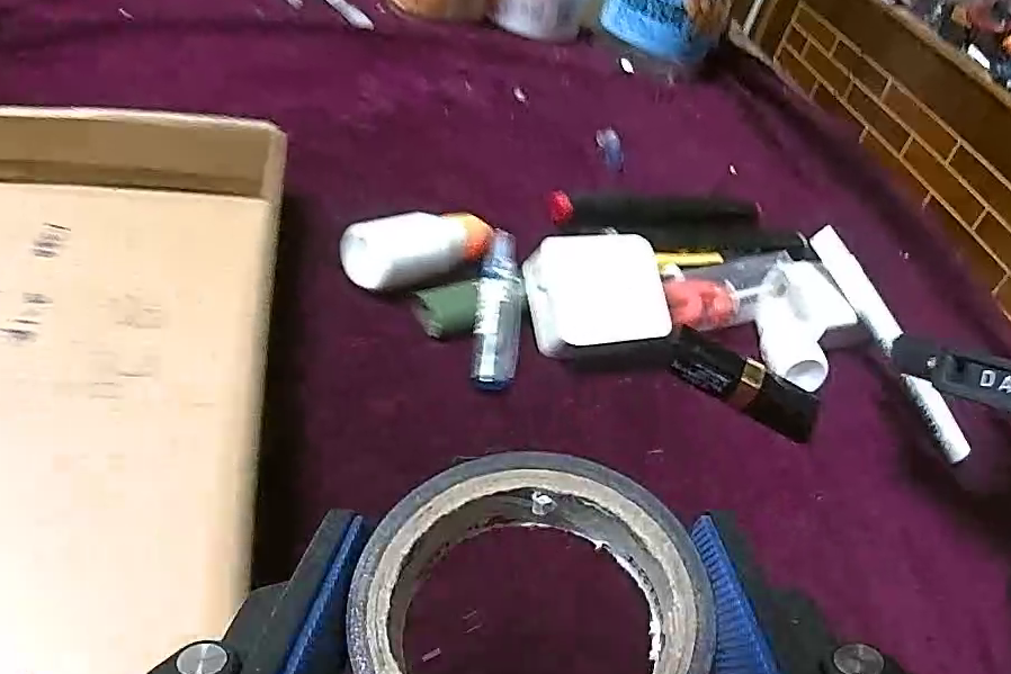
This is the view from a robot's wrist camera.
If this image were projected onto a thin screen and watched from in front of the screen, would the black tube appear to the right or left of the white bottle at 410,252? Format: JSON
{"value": "right"}
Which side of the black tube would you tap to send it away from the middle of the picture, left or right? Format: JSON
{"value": "left"}
